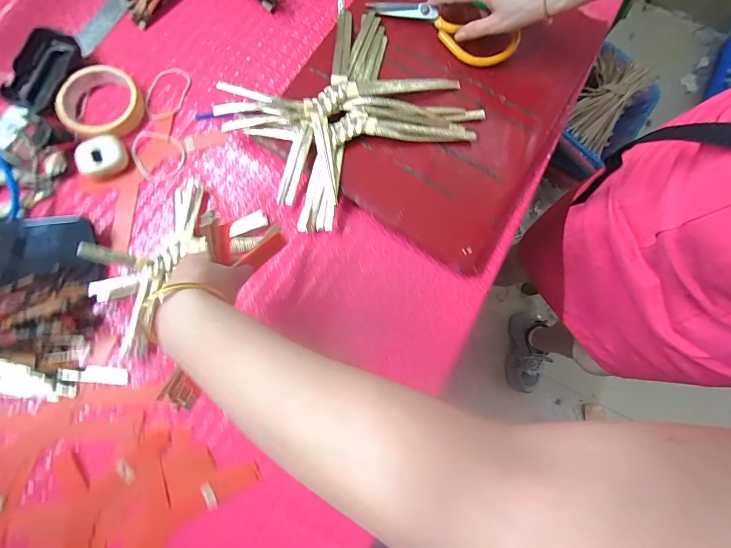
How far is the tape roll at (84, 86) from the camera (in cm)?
42.1
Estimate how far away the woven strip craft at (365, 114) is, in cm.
41.5
